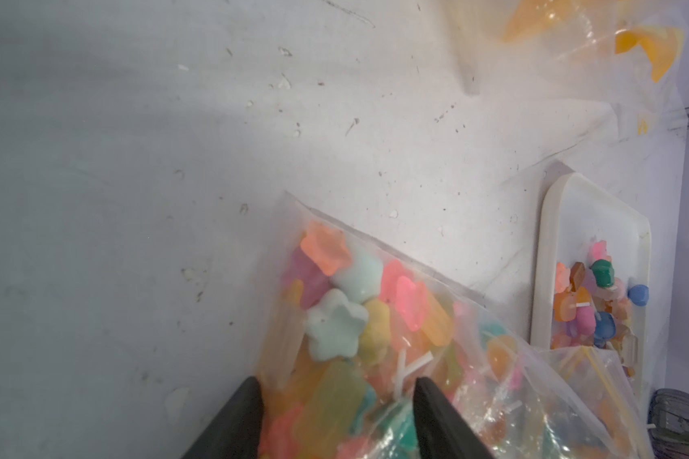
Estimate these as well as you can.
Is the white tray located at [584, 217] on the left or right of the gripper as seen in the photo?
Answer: right
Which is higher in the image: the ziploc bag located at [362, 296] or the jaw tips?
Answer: the ziploc bag located at [362, 296]
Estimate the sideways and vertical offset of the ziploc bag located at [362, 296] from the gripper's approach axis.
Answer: 0.7 cm right and 2.3 cm up
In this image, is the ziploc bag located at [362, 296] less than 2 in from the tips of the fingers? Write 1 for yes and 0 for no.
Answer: 1
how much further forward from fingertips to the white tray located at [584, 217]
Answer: 16.5 cm
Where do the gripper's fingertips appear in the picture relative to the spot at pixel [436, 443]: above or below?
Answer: above
